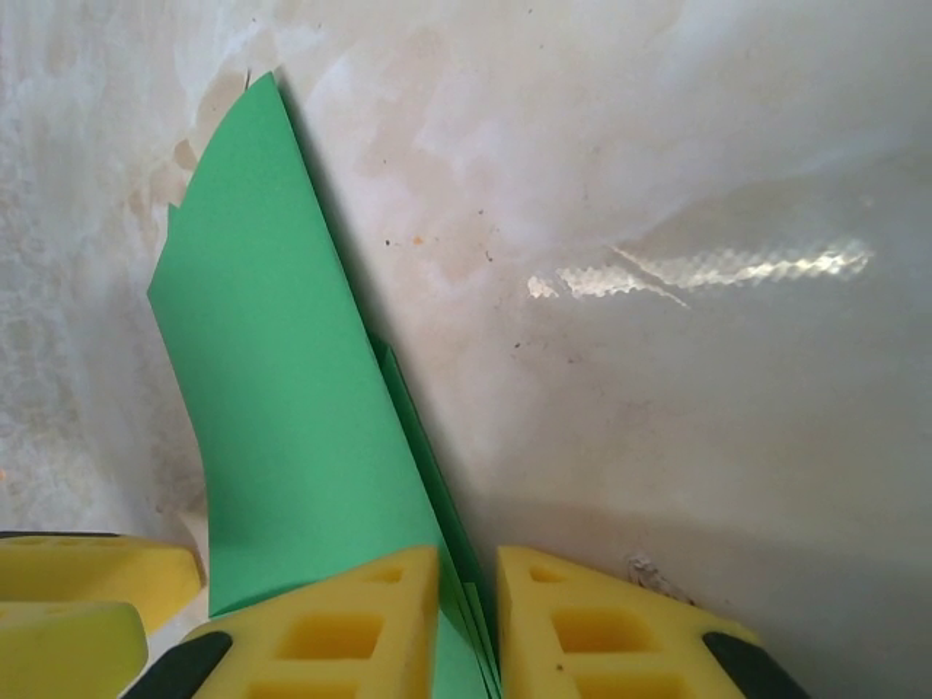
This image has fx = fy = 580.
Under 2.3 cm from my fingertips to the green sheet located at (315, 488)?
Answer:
no
